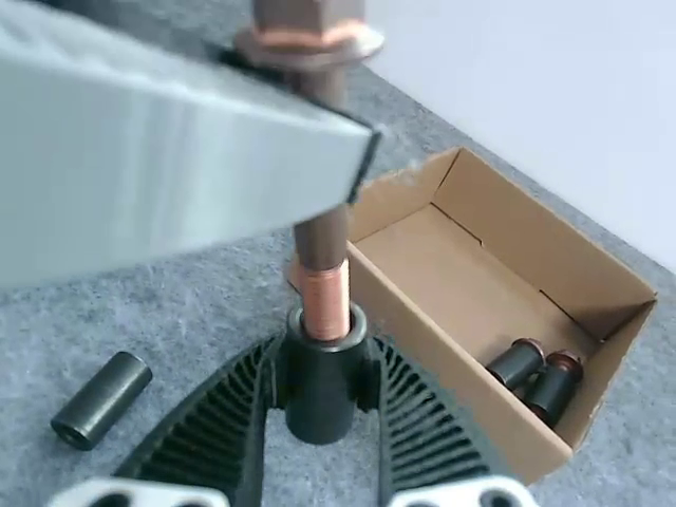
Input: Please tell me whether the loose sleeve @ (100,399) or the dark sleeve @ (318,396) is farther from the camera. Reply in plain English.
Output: My answer is the loose sleeve.
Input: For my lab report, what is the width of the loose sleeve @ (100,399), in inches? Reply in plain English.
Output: 0.7 inches, roughly.
